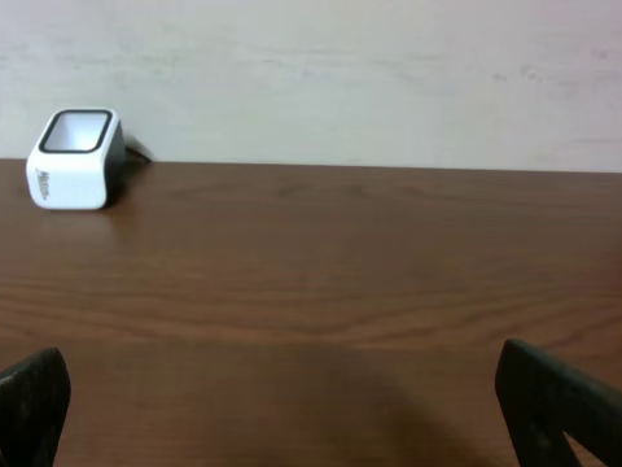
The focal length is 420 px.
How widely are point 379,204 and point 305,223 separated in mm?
106

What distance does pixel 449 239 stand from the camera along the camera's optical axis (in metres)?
0.463

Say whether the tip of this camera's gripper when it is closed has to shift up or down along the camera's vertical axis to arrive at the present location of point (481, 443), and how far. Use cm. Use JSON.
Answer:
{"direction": "down", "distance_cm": 9.3}

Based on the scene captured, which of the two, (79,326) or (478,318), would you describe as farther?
(478,318)

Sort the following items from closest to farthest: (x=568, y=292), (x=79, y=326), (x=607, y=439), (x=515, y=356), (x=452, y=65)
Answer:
(x=607, y=439) → (x=515, y=356) → (x=79, y=326) → (x=568, y=292) → (x=452, y=65)

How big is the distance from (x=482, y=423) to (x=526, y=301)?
147 mm

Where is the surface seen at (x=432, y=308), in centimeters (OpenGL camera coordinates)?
(10.2, -6.3, -36.7)

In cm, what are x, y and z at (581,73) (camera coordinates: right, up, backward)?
(35.2, 21.0, -57.7)

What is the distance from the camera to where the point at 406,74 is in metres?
0.563

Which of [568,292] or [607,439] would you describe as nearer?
[607,439]

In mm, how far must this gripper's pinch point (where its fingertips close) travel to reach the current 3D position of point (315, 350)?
228

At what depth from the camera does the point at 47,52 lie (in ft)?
1.691

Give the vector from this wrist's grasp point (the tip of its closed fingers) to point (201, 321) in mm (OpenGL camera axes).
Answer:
(-80, -36, -239)

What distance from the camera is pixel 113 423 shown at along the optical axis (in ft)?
0.826

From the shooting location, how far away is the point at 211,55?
533mm

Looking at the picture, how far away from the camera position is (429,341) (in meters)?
0.332

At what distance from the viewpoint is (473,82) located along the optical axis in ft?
1.884

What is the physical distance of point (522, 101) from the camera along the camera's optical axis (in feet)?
1.944

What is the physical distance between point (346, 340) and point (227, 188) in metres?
0.287

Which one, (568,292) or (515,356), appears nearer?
(515,356)

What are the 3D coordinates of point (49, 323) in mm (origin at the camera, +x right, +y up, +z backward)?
(-208, -72, -317)

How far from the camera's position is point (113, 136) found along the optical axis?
484 millimetres

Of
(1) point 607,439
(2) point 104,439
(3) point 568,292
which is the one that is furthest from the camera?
(3) point 568,292

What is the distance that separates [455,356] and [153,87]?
48.5 centimetres

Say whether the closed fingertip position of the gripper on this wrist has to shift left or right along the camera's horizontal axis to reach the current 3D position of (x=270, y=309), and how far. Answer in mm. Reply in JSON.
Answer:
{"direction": "left", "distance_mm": 26}

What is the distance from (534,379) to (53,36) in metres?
0.629

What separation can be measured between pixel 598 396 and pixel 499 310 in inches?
12.65
